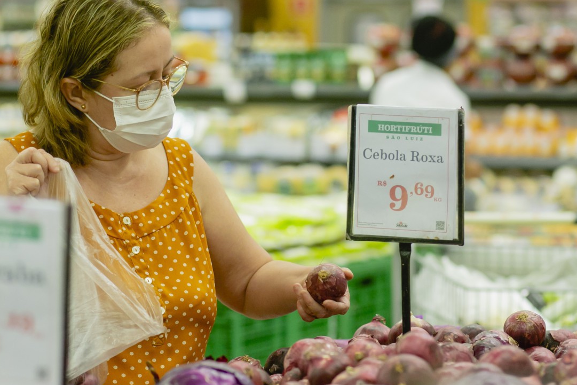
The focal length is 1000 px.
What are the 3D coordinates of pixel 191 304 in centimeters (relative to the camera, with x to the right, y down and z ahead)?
(-21, 24, 210)

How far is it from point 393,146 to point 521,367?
478mm

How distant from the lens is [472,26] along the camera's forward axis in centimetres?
1401

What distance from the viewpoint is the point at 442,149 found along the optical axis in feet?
5.79

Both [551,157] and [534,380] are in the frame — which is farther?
[551,157]

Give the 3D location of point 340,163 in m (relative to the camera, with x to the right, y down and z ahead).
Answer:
(0.29, -0.17, 5.70)

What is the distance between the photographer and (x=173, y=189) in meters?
2.20

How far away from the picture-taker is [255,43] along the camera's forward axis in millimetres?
9048

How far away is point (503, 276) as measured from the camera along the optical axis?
3454 millimetres

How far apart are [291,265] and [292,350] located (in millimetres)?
551

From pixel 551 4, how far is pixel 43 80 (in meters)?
11.6

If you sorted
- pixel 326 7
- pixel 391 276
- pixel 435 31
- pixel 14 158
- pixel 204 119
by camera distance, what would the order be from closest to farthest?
pixel 14 158 → pixel 391 276 → pixel 435 31 → pixel 204 119 → pixel 326 7

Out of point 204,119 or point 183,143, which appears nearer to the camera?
point 183,143

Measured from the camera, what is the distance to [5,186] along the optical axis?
202 cm

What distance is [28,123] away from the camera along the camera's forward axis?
85.6 inches

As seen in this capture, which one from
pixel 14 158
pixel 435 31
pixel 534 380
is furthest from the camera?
pixel 435 31

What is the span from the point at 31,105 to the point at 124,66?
24cm

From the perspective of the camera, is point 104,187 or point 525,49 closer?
point 104,187

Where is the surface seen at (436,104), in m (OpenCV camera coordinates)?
(0.68, -0.40, 4.62)

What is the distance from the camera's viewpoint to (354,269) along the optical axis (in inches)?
153

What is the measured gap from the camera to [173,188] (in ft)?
7.21

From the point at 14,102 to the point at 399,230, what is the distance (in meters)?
5.14

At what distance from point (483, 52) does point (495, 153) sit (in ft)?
1.93
